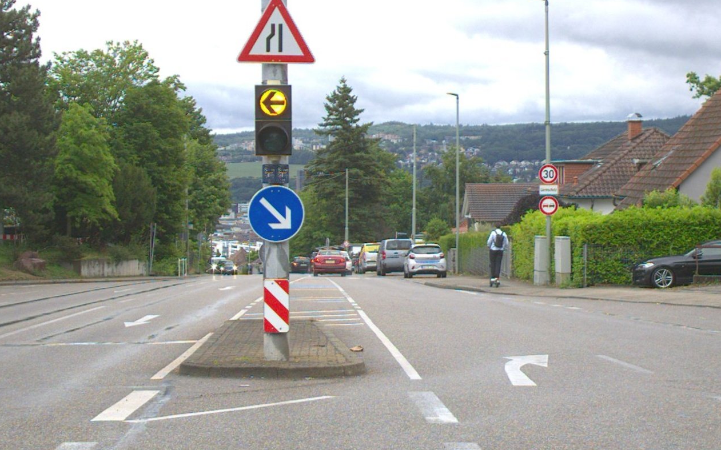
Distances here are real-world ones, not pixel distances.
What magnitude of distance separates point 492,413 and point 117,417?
10.3 feet

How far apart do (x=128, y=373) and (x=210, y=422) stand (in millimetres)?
5484

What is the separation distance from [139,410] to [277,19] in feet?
25.4

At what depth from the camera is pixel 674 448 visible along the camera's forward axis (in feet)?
44.7

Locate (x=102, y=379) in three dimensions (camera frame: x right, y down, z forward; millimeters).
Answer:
(-2587, 1541, 19649)

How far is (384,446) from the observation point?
44.0 feet

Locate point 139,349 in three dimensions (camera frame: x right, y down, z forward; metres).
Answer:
(-2.78, 1.56, 24.72)

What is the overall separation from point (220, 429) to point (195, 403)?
223 centimetres

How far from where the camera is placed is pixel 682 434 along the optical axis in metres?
14.5

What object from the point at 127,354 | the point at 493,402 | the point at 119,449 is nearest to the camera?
the point at 119,449

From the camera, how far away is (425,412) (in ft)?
52.6

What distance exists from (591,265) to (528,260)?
1372cm

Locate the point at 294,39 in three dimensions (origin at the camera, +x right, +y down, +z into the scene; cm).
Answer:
(-69, -194, 2061)

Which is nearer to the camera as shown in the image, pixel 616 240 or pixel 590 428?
pixel 590 428

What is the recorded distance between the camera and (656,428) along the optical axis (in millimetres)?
14927

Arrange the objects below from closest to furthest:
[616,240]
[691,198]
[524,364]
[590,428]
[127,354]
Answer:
1. [590,428]
2. [524,364]
3. [127,354]
4. [616,240]
5. [691,198]

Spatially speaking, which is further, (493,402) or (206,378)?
(206,378)

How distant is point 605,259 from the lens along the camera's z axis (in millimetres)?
56570

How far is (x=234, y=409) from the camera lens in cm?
1619

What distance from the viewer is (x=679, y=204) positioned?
57.2 metres

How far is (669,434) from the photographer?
1447 centimetres

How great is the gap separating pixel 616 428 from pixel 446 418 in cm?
142

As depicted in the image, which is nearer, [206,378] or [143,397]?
[143,397]
